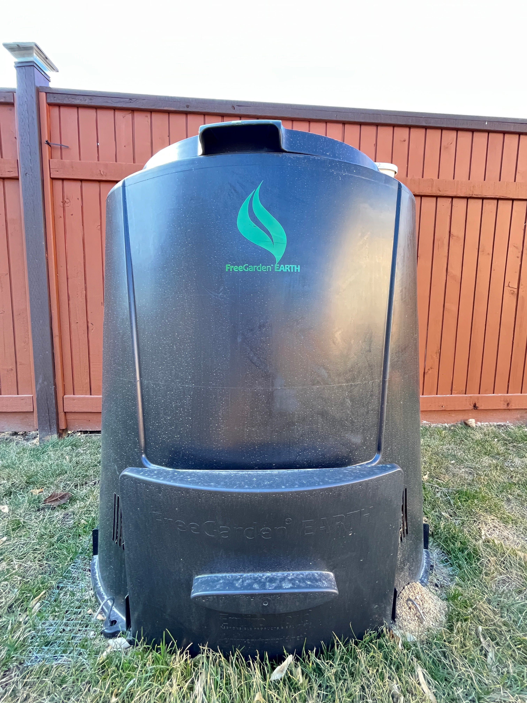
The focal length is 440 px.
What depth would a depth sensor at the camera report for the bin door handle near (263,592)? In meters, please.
0.74 m.
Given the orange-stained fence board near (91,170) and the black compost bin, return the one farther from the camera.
The orange-stained fence board.
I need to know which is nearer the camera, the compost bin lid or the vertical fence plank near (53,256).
The compost bin lid.
